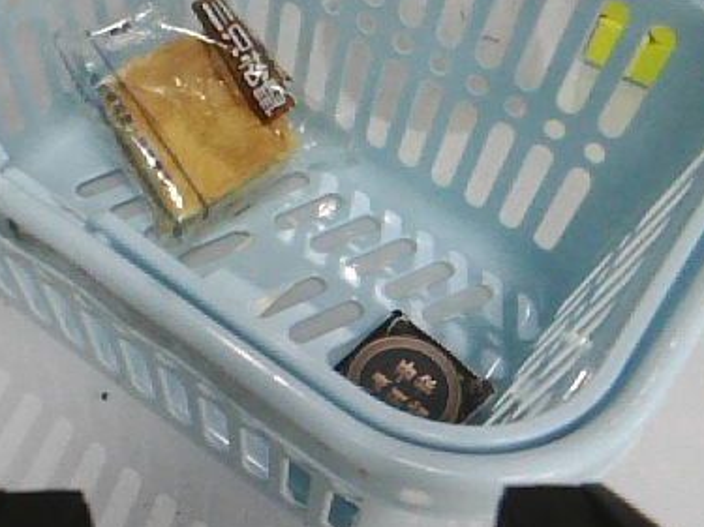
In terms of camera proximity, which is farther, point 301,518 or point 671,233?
point 301,518

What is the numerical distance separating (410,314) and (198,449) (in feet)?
0.39

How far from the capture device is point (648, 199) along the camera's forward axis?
365 mm

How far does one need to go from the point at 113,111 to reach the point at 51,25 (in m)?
0.05

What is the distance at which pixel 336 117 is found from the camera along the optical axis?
0.47 m

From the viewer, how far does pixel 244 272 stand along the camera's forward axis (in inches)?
17.33

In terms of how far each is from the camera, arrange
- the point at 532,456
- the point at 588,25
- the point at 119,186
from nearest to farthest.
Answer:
the point at 532,456 → the point at 588,25 → the point at 119,186

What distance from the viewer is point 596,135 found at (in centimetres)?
38.5

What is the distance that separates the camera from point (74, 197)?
450mm

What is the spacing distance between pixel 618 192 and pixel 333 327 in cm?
13.6

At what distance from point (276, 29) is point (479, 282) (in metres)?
0.16

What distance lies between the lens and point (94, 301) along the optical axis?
238mm

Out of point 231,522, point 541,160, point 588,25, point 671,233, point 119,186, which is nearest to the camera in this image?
point 671,233

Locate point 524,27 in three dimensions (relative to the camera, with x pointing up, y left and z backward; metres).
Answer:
(0.092, -0.066, -0.373)

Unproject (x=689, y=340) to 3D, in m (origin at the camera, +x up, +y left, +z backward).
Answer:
(-0.019, -0.083, -0.237)

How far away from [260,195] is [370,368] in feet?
0.38

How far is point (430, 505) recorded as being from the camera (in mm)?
214

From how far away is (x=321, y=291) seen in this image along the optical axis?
440mm

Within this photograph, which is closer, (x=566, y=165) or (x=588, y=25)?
(x=588, y=25)

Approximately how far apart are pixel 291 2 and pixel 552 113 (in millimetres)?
132

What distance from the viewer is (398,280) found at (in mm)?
449

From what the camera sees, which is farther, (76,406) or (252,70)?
(252,70)

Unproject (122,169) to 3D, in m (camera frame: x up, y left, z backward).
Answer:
(0.048, 0.116, -0.462)
